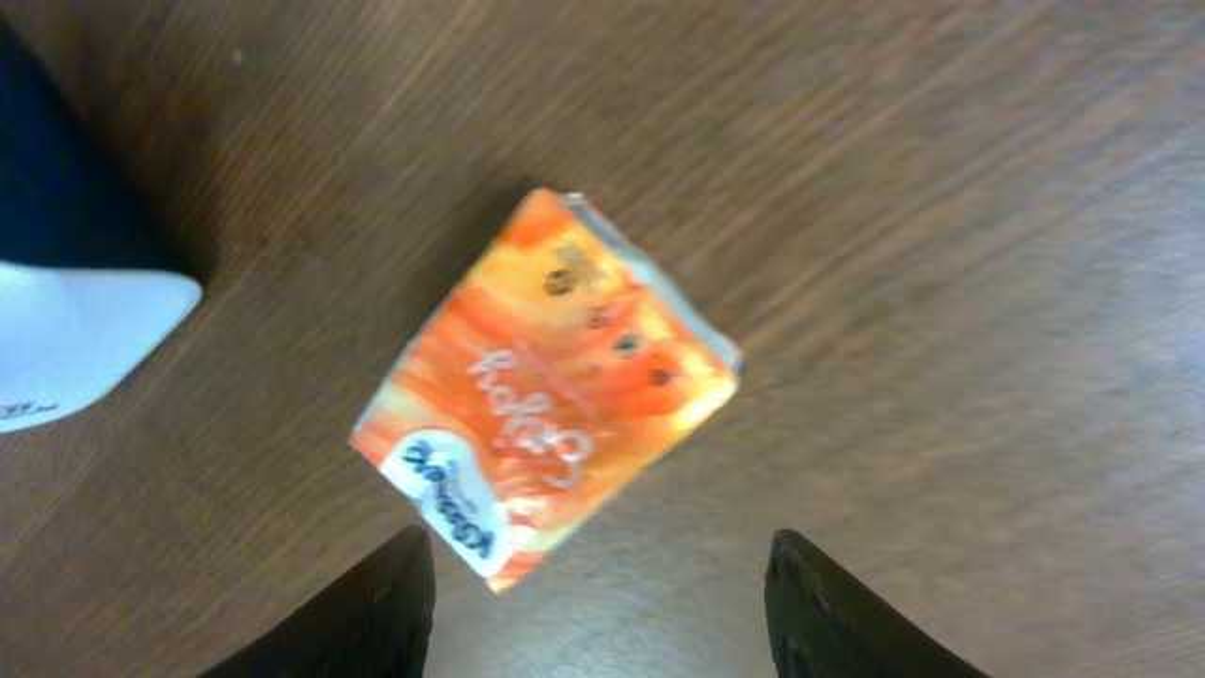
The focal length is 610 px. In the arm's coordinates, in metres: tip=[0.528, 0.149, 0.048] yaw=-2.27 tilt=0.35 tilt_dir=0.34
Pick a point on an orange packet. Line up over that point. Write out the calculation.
Orange packet: pixel (567, 368)
Where the gripper would land: (639, 479)
Error right in the picture ≈ -0.014 m
Error up in the picture ≈ 0.022 m
Picture right, in the arm's axes = (cos(yaw), sin(yaw)) = (cos(-2.27), sin(-2.27)) = (-0.644, -0.765)
Picture up, in the arm's axes = (-sin(yaw), cos(yaw)) = (0.765, -0.644)
Move = error right × picture right + error up × picture up = -0.014 × (-0.644, -0.765) + 0.022 × (0.765, -0.644) = (0.026, -0.003) m
Target = tip + move = (0.528, 0.149) + (0.026, -0.003) = (0.554, 0.146) m
Length of the move = √(0.026² + (-0.003)²) = 0.026 m
Already lined up (within 0.02 m)? 0.026 ≥ 0.02, so no
